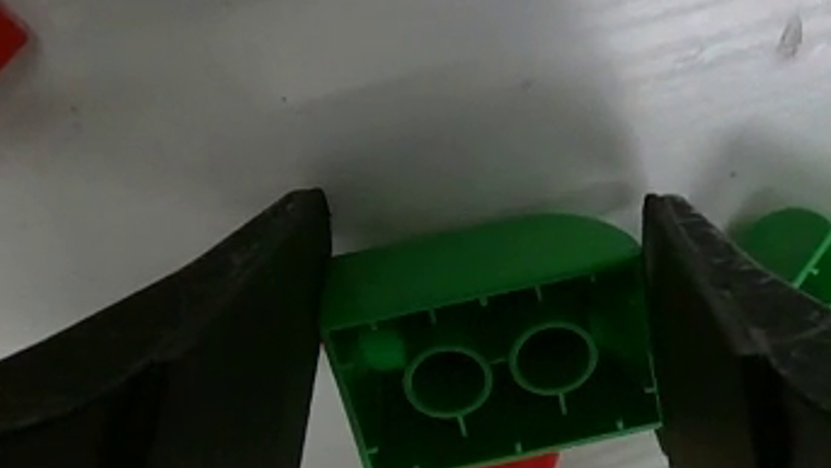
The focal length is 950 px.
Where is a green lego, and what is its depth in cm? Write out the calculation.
Position in the image: (483, 345)
Edge pixels: (467, 228), (515, 458)
Size in pixels = √((515 − 467)² + (458 − 228)²) = 235 px
Real size ≈ 3.5 cm
Distance = focal length × real size / size in pixels = 950 × 3.5 / 235 = 14.1 cm
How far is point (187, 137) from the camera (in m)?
0.143
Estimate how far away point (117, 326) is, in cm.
9.3
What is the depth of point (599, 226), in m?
0.147
